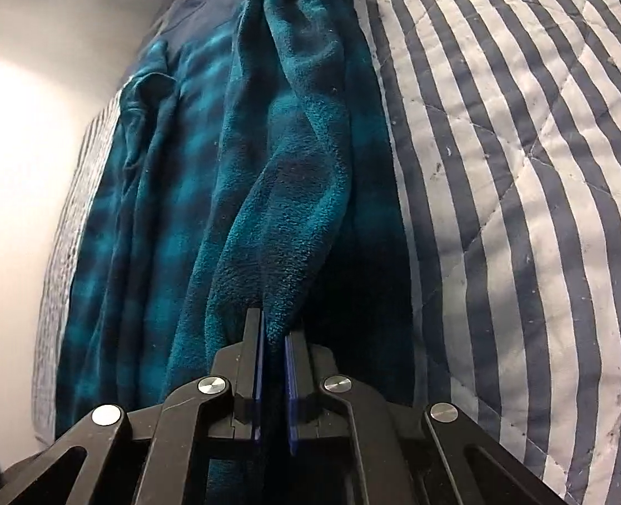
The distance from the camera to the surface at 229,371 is 85 millimetres.
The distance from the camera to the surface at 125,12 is 797 millimetres.
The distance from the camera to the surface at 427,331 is 144 millimetres.
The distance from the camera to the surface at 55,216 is 621 millimetres.
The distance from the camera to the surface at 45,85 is 597 millimetres.
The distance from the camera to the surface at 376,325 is 143 millimetres.
